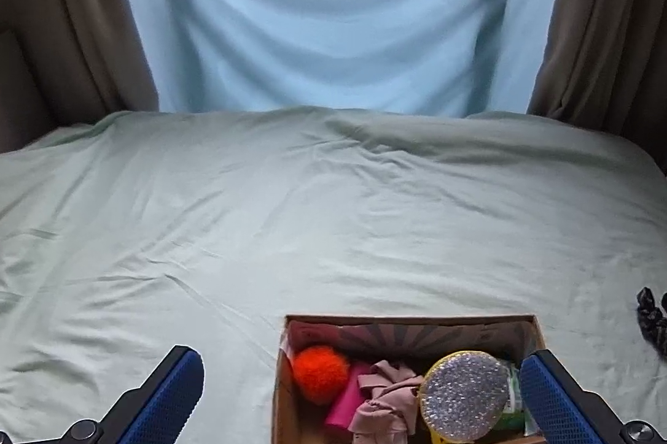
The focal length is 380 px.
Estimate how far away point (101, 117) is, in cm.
89.9
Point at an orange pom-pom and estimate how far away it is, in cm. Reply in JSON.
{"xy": [320, 370], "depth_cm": 41.5}
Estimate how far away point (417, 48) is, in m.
0.968
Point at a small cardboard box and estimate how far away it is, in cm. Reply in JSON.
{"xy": [303, 442], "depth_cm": 41.4}
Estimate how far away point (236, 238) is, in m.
0.633
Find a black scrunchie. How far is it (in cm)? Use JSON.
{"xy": [661, 332], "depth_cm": 47.4}
